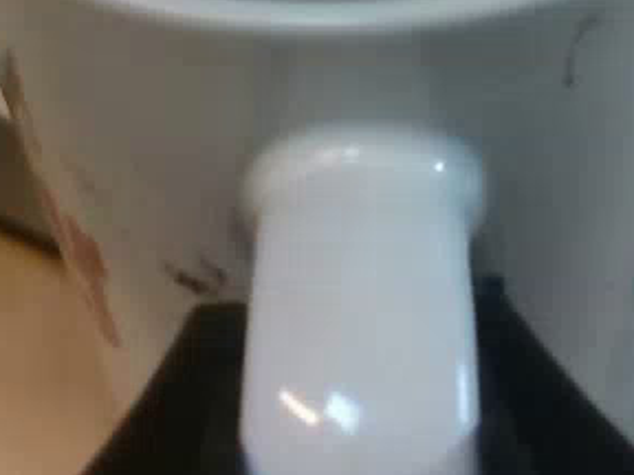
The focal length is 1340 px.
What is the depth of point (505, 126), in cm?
11.0
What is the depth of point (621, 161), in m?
0.121
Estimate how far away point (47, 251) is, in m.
0.301
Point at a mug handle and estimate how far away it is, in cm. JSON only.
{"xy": [362, 335], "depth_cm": 9.2}
